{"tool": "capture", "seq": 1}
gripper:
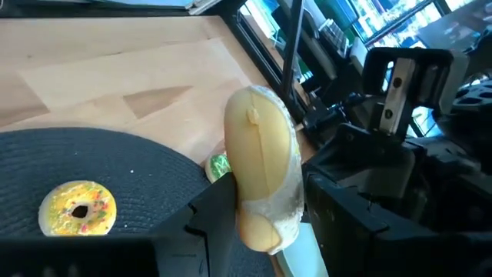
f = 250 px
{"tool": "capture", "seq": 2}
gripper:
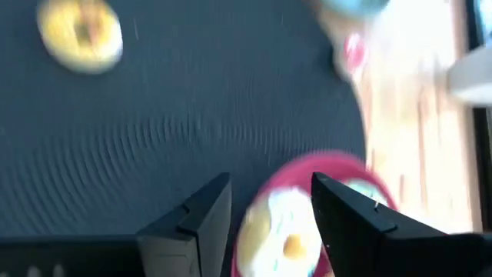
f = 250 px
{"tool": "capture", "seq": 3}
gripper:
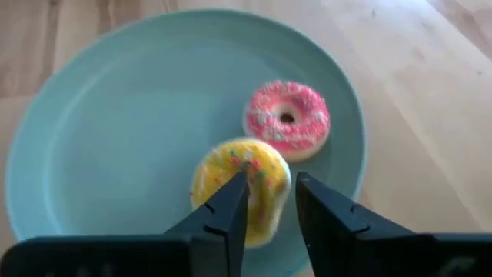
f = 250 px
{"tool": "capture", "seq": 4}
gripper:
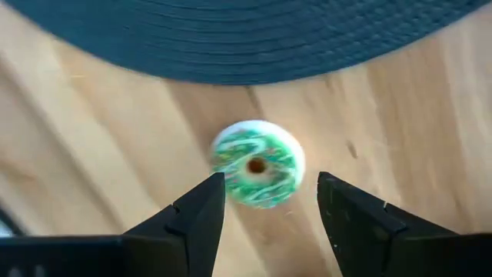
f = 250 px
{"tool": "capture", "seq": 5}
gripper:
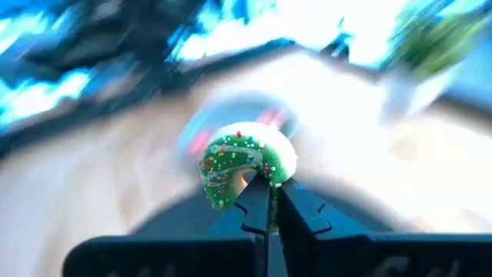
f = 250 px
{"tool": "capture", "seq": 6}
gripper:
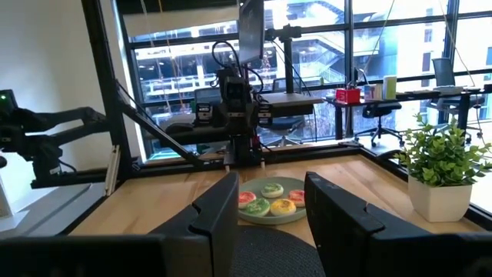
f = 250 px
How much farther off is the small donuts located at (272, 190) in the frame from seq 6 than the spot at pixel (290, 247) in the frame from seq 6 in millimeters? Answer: 163 millimeters
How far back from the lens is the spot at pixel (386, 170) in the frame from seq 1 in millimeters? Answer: 148 millimeters
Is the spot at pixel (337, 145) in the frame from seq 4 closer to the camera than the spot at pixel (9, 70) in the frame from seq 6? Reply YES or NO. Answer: YES
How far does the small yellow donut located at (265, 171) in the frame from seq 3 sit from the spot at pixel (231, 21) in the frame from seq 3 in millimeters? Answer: 121 millimeters
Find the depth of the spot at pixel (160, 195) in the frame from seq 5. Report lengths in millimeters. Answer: 342 millimeters
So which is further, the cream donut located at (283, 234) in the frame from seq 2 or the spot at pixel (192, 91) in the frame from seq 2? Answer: The spot at pixel (192, 91) in the frame from seq 2
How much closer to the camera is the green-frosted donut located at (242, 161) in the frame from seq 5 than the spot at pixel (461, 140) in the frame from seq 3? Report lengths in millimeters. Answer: 45 millimeters
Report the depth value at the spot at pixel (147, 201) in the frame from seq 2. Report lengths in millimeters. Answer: 184 millimeters
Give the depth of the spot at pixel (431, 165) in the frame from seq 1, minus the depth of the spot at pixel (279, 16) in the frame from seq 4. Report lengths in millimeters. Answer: 47 millimeters
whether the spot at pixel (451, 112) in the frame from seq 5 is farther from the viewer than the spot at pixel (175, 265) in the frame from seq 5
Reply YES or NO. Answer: YES
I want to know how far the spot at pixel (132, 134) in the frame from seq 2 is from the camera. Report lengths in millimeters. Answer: 187 millimeters
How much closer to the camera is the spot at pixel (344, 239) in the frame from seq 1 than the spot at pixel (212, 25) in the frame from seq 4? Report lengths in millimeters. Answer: 45 millimeters
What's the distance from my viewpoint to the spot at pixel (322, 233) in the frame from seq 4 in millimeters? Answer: 153 millimeters
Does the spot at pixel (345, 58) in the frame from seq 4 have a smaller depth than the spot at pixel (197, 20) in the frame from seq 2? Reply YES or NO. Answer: YES
